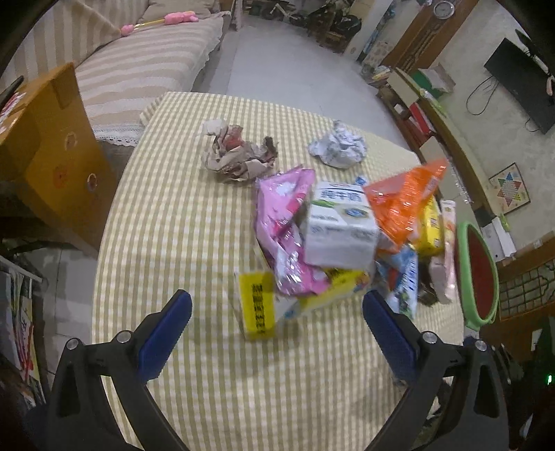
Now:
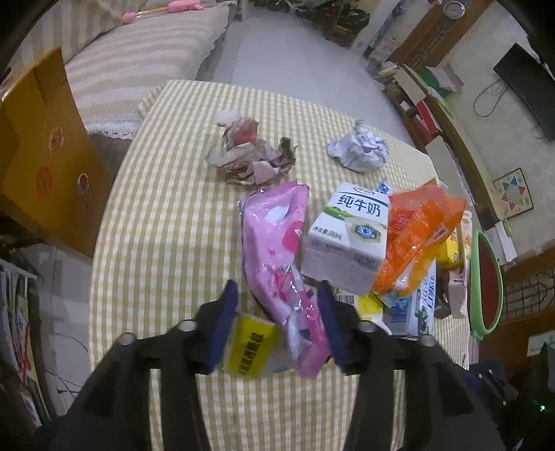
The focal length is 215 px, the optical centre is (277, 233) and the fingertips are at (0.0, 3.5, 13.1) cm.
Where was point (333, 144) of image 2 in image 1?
[314, 144]
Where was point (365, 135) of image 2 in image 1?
[343, 134]
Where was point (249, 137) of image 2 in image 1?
[238, 142]
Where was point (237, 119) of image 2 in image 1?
[224, 127]
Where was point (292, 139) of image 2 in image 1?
[278, 142]
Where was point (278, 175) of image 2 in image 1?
[267, 168]
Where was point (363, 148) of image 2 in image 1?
[340, 145]
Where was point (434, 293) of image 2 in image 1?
[415, 277]
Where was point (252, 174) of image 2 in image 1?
[246, 171]
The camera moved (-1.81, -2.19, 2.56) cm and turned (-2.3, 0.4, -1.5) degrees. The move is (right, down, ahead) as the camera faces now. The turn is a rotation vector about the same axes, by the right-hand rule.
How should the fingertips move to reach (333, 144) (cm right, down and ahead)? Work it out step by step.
Same point in image 1: (314, 144)
Lens distortion: too large to triangulate
Estimated depth: about 25.4 cm
Right of the camera: about 7.3 cm
Down from the camera: about -11.5 cm
From the fingertips = (right, down, depth) - fingertips = (7.3, -11.5, 25.4) - (0.0, 3.5, 13.1) = (7.3, -15.0, 12.3) cm
Would closing now pinch that exact spot? no
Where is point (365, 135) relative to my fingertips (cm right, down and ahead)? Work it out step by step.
Same point in image 1: (343, 134)
Lens distortion: too large to triangulate
Estimated depth: about 23.1 cm
Right of the camera: about 11.0 cm
Down from the camera: about -12.2 cm
From the fingertips = (right, down, depth) - fingertips = (11.0, -12.2, 23.1) - (0.0, 3.5, 13.1) = (11.0, -15.7, 10.0) cm
Would closing now pinch that exact spot? no
